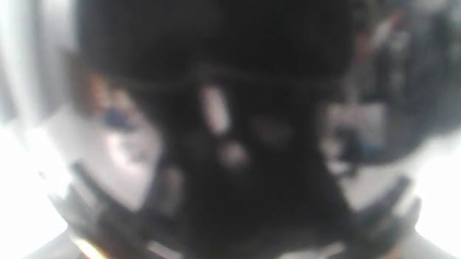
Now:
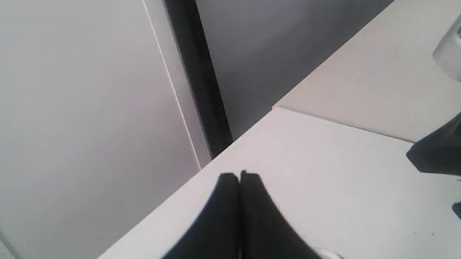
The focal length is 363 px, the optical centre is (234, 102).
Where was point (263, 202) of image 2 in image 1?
on the gripper
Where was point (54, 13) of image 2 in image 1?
out of view
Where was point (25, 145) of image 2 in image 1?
out of view
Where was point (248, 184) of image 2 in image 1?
on the gripper
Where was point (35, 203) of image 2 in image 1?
out of view
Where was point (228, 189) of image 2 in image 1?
on the gripper
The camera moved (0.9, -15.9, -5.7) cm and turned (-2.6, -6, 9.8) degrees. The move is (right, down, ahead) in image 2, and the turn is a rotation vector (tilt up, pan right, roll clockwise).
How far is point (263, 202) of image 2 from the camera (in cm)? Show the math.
Match in image 1: it moves with the camera, so can't triangulate
Depth by eye ≈ 9.5 cm
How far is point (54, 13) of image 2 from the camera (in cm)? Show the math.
Match in image 1: out of view, so can't triangulate
Depth by eye ≈ 80.5 cm
